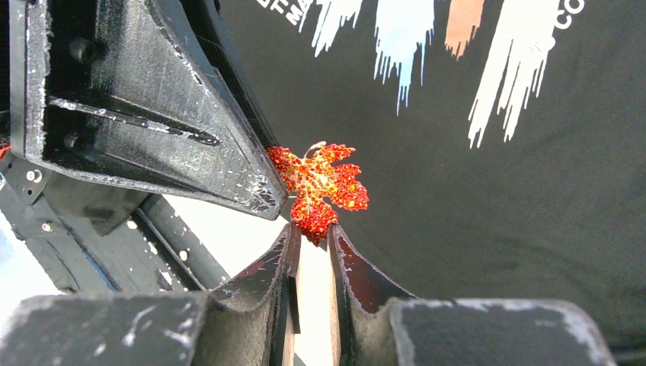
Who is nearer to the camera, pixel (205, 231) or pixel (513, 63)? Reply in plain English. Pixel (513, 63) sits closer.
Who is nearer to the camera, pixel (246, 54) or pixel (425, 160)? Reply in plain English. Pixel (425, 160) sits closer.
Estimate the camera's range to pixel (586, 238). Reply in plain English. I'd say 22.1cm.
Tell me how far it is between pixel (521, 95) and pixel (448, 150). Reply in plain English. Estimated: 6.3cm.
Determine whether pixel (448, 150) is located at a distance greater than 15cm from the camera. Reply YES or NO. YES
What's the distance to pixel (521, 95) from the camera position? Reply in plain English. The depth is 23.3cm.
